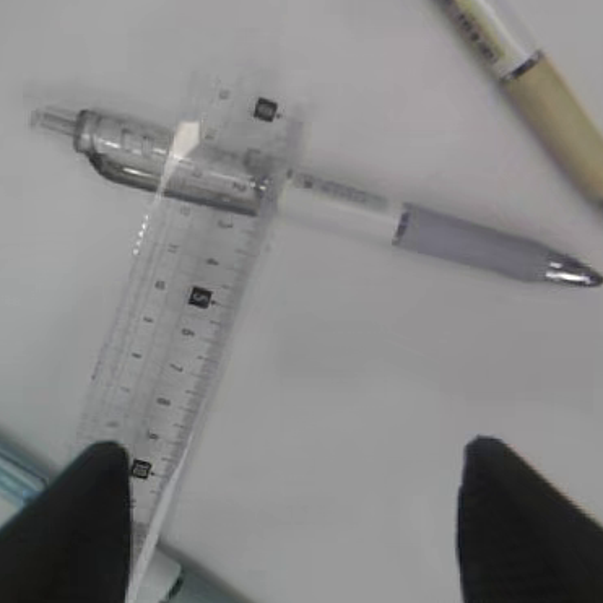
How much must you move, and which ways, to put your fingers on the beige pen located at (524, 70)? No need to be exact.
The fingertips need to go 0.05 m to the right, 0.05 m up and 0.10 m forward.

